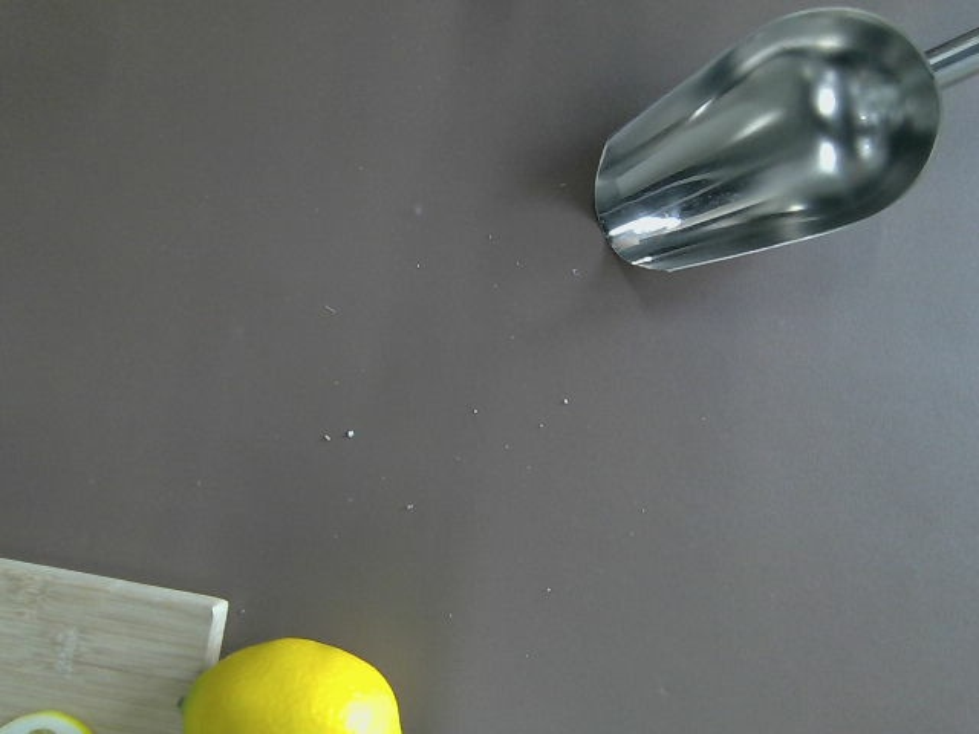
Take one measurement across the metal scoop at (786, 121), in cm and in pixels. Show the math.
Real span: about 9.1 cm
Endpoints: (753, 36), (829, 229)
Apparent span = sqrt((829 - 753)^2 + (229 - 36)^2) = 207 px
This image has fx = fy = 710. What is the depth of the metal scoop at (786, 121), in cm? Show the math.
Distance = focal length * real span / apparent span = 710 * 9.1 / 207 = 31.2 cm
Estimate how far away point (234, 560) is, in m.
0.332
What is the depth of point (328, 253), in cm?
34.5
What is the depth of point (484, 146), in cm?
35.0
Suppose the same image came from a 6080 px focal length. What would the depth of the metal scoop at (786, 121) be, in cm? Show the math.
Distance = focal length * real span / apparent span = 6080 * 9.1 / 207 = 267.3 cm
